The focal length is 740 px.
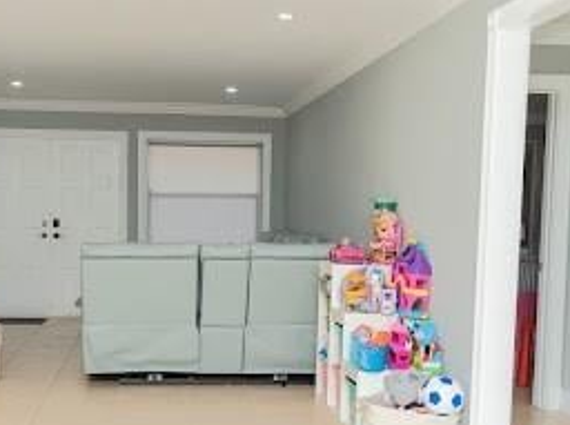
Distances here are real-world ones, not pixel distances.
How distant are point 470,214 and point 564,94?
57.9 inches

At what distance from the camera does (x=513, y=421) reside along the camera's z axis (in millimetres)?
4392

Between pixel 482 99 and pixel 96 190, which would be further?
pixel 96 190

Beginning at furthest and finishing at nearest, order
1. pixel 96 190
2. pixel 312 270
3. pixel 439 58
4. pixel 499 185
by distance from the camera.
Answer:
pixel 96 190
pixel 312 270
pixel 439 58
pixel 499 185

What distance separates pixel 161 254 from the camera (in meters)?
4.74

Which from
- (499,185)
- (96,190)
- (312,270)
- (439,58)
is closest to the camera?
(499,185)

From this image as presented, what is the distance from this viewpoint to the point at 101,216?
779 cm

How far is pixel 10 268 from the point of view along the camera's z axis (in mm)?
7528

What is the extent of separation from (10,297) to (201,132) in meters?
2.71

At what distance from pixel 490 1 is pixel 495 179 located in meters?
0.78

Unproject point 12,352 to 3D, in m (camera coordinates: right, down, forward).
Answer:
(-2.23, 1.14, 5.72)

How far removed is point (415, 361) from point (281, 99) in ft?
14.0

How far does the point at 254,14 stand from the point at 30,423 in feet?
8.63

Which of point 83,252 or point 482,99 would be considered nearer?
point 482,99

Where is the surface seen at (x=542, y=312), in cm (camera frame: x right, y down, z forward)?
(151, 62, 472)

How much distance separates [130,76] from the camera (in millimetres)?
6276

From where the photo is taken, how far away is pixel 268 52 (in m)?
5.40

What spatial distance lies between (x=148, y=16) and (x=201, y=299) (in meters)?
1.80

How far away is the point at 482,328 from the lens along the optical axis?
11.2 ft

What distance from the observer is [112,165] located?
7808 mm

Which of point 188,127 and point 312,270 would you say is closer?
point 312,270

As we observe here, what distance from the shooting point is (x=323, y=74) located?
243 inches

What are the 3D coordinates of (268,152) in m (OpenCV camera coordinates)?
(-0.22, -0.64, 8.16)
